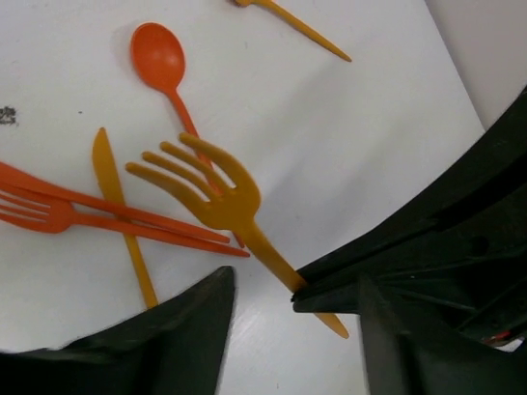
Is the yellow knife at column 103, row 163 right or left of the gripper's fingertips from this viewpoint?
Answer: Left
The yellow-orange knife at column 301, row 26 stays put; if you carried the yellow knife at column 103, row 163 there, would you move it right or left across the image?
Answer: Right
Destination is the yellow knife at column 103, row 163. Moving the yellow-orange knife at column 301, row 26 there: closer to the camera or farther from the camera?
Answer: Closer
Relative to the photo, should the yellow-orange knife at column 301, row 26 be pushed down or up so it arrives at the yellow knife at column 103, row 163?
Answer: Down
